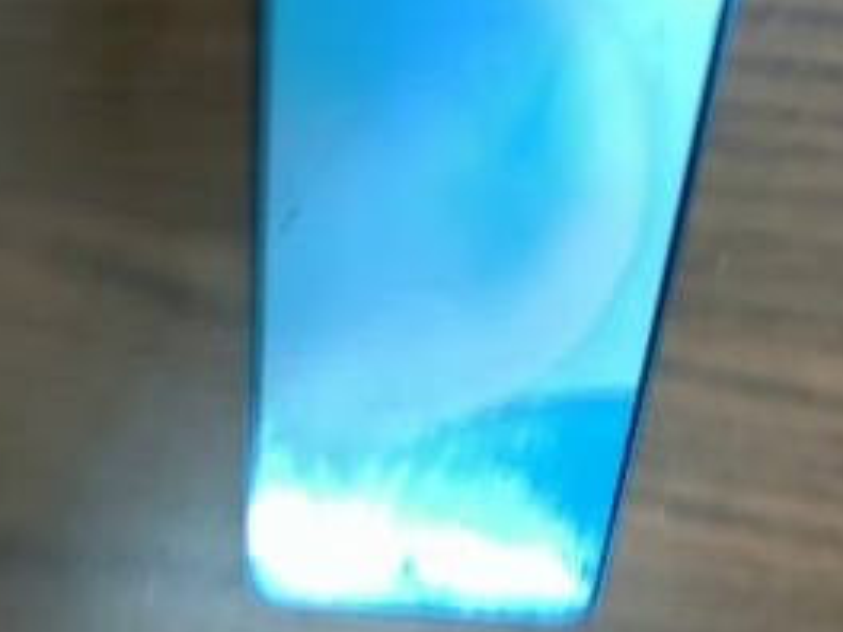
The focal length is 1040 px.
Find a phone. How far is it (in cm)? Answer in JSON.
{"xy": [493, 20], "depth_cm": 16.3}
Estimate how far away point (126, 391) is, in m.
0.203
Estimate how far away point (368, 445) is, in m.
0.202
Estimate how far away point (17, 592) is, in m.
0.227
